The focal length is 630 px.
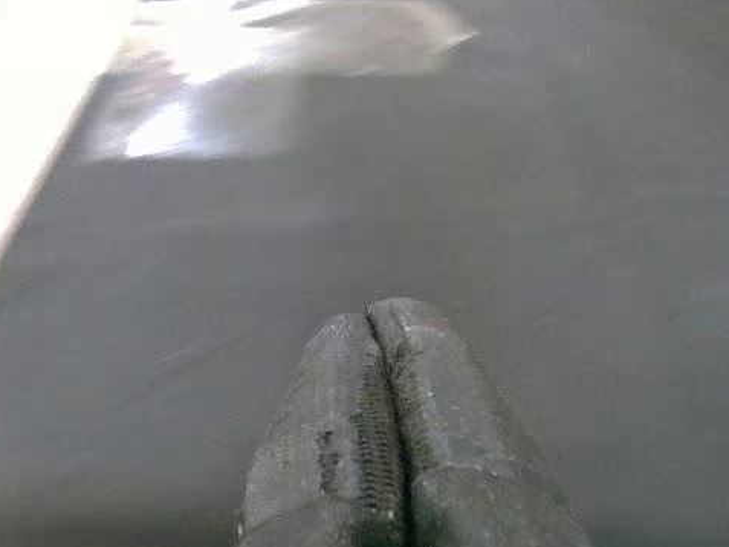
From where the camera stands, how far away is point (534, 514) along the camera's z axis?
0.062 meters

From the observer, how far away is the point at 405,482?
0.204 feet

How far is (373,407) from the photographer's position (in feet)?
0.227

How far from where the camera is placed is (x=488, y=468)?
2.55 inches

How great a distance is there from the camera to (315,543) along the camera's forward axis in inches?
2.20

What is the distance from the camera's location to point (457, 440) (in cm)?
6.7

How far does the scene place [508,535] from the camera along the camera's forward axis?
0.059 meters

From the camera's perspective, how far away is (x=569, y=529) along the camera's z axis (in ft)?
0.206
